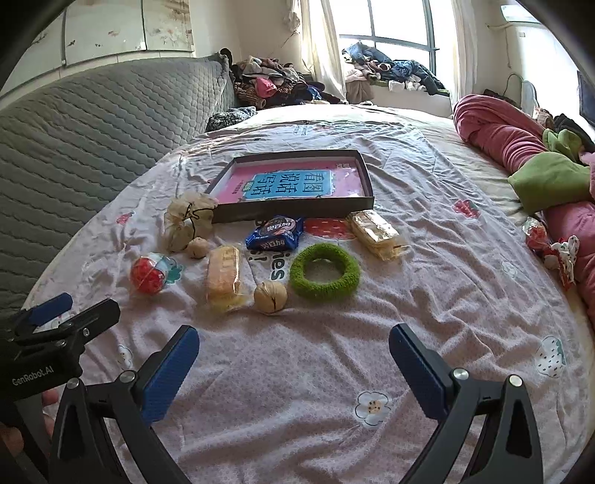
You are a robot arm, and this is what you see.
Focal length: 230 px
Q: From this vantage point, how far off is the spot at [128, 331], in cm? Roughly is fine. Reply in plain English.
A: I'd say 21 cm.
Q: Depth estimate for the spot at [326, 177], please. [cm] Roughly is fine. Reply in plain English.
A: 44 cm, roughly.
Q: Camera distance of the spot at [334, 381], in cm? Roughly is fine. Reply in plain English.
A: 16 cm.
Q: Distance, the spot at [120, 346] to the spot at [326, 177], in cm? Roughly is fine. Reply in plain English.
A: It's about 45 cm.
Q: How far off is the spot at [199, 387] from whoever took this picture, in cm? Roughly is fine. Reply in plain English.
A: Maybe 16 cm.
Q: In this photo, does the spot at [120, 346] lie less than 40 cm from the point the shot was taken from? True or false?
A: true
